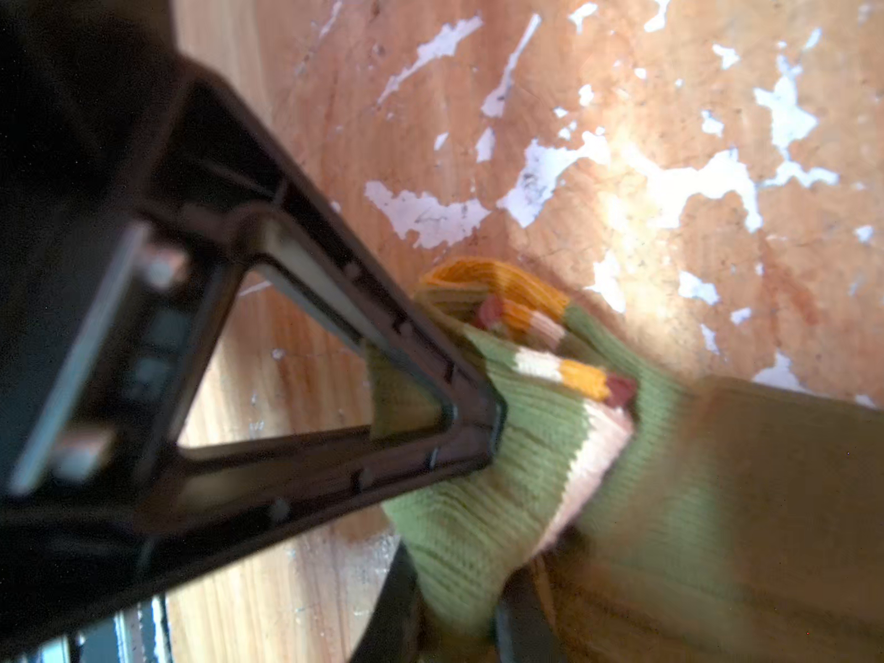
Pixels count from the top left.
* **in-plane offset from the tool axis to the olive fabric @ <490, 517> (millimetres):** 8 to the right / 17 up
* **depth reading for the olive fabric @ <490, 517> (millimetres):** 79
